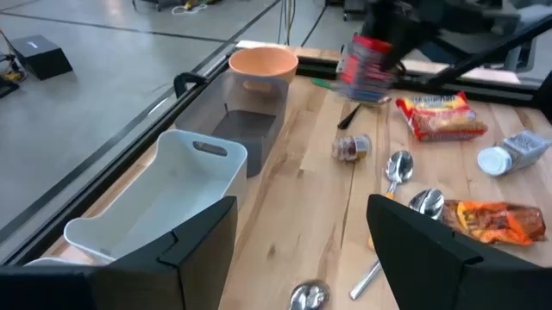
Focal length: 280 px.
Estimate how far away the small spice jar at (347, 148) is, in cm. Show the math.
Physical size ≈ 6.3 cm
Opposite edges: (332, 151), (371, 145)
Size in the image = √((371 − 332)² + (151 − 145)²) = 39 px
Depth = focal length × physical size ÷ size in the image = 280 × 6.3 ÷ 39 = 45.2 cm
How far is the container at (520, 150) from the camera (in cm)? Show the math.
Physical size ≈ 5.1 cm
Opposite edges: (507, 138), (520, 168)
Size in the image = √((520 − 507)² + (168 − 138)²) = 33 px
Depth = focal length × physical size ÷ size in the image = 280 × 5.1 ÷ 33 = 43.3 cm
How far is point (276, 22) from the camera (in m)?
3.746
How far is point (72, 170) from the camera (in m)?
1.746
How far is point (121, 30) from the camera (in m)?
3.597
